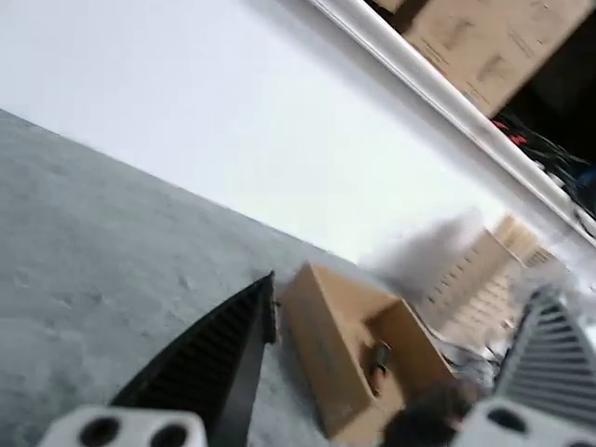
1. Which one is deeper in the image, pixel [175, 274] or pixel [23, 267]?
Pixel [175, 274].
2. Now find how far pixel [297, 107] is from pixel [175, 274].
8.9 inches.
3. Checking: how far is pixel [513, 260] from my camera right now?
20.5 inches.
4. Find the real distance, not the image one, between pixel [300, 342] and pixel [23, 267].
8.3 inches.
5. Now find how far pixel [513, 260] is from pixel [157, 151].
17.2 inches.
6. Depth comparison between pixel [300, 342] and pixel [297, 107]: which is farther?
Pixel [297, 107].
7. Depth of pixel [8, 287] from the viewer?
9.5 inches.
